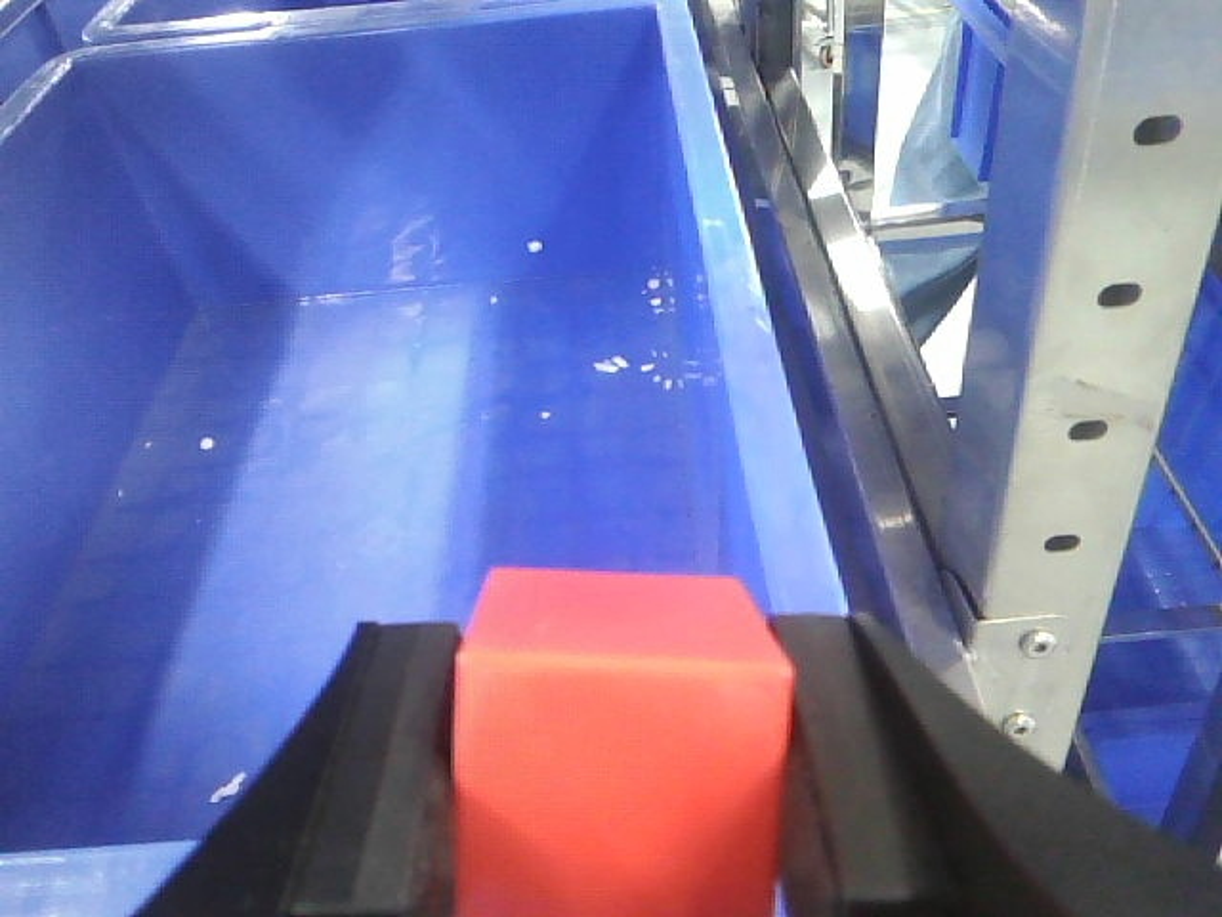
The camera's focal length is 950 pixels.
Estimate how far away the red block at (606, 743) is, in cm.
9.4
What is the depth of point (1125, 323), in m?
0.285
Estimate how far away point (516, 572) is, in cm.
13.0
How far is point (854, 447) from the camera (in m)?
0.457
